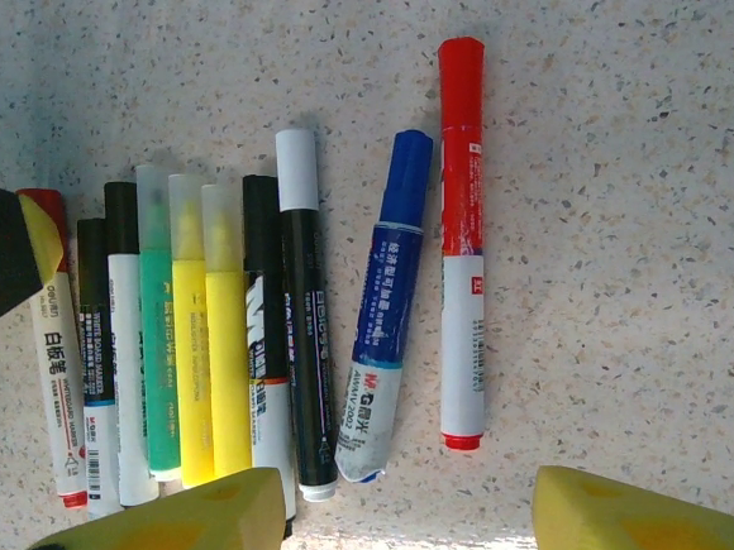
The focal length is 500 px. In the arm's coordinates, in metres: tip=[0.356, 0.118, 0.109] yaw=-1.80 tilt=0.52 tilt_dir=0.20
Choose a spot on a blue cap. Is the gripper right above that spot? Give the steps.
Blue cap: at (405, 192)
Spot straight below the gripper: (462, 408)
Error right in the picture ≈ -0.019 m
Error up in the picture ≈ 0.076 m
Picture right, in the arm's axes = (cos(yaw), sin(yaw)) = (cos(-1.80), sin(-1.80)) = (-0.227, -0.974)
Picture up, in the arm's axes = (-sin(yaw), cos(yaw)) = (0.974, -0.227)
Move = error right × picture right + error up × picture up = -0.019 × (-0.227, -0.974) + 0.076 × (0.974, -0.227) = (0.078, 0.001) m
Goal = tip + move = (0.356, 0.118) + (0.078, 0.001) = (0.434, 0.119) m
Length of the move = √(0.078² + 0.001²) = 0.078 m
Lined up (within 0.02 m)? 0.078 ≥ 0.02, so no
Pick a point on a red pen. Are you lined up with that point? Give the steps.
Red pen: at (458, 56)
Spot straight below the gripper: (462, 408)
Error right in the picture ≈ 0.001 m
Error up in the picture ≈ 0.122 m
Picture right, in the arm's axes = (cos(yaw), sin(yaw)) = (cos(-1.80), sin(-1.80)) = (-0.227, -0.974)
Picture up, in the arm's axes = (-sin(yaw), cos(yaw)) = (0.974, -0.227)
Move = error right × picture right + error up × picture up = 0.001 × (-0.227, -0.974) + 0.122 × (0.974, -0.227) = (0.119, -0.029) m
Goal = tip + move = (0.356, 0.118) + (0.119, -0.029) = (0.475, 0.089) m
Length of the move = √(0.119² + (-0.029)²) = 0.122 m
Lined up (within 0.02 m)? 0.122 ≥ 0.02, so no
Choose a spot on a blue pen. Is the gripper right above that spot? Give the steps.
Blue pen: at (375, 378)
Spot straight below the gripper: (462, 408)
Error right in the picture ≈ -0.030 m
Error up in the picture ≈ 0.010 m
Picture right, in the arm's axes = (cos(yaw), sin(yaw)) = (cos(-1.80), sin(-1.80)) = (-0.227, -0.974)
Picture up, in the arm's axes = (-sin(yaw), cos(yaw)) = (0.974, -0.227)
Move = error right × picture right + error up × picture up = -0.030 × (-0.227, -0.974) + 0.010 × (0.974, -0.227) = (0.017, 0.027) m
Goal = tip + move = (0.356, 0.118) + (0.017, 0.027) = (0.373, 0.145) m
Length of the move = √(0.017² + 0.027²) = 0.032 m
Lined up (within 0.02 m)? 0.032 ≥ 0.02, so no
